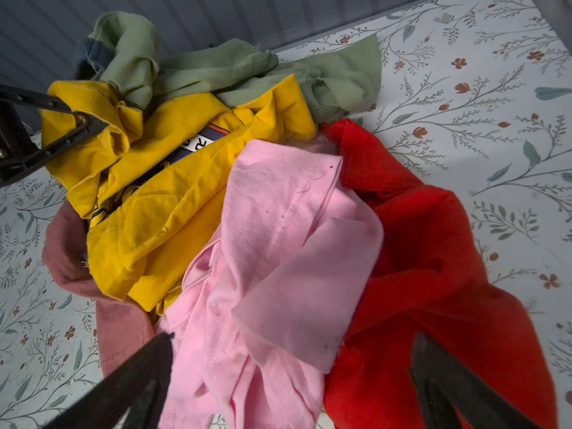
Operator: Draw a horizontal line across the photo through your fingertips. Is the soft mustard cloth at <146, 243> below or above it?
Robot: The soft mustard cloth at <146, 243> appears above the fingertips in the photo.
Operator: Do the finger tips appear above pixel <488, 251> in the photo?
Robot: No.
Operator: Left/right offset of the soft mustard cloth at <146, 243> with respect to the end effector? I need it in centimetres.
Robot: It comes to 10.6 cm left.
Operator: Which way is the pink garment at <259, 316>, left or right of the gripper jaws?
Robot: Left, judging by the image.
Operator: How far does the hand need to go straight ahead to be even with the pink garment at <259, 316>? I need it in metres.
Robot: About 0.031 m, forward only.
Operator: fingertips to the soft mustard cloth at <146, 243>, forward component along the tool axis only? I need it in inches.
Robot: 3.5 in ahead.
